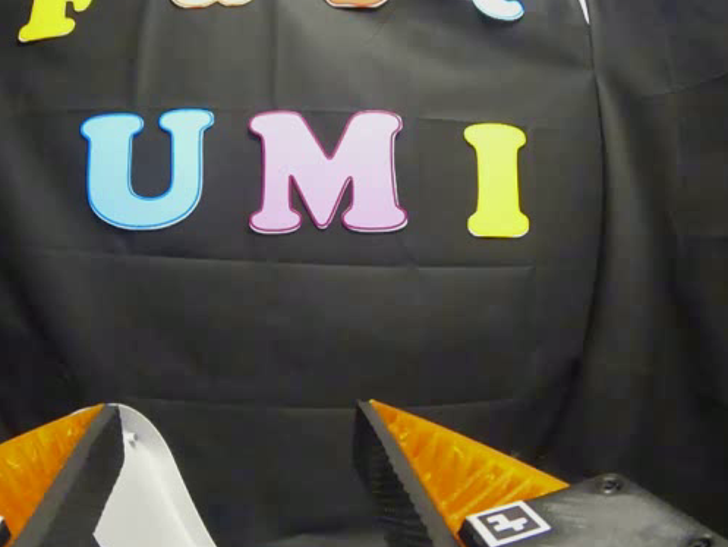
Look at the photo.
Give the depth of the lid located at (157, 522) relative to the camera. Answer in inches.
20.9 in.
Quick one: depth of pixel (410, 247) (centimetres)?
The camera is 102.6 cm from pixel (410, 247).
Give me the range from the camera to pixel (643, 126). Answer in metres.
The camera is 1.025 m from pixel (643, 126).
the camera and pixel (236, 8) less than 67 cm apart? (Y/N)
N.
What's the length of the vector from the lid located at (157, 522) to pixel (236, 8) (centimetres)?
Looks like 127.9 cm.
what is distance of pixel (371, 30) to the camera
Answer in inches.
Around 42.0 in.
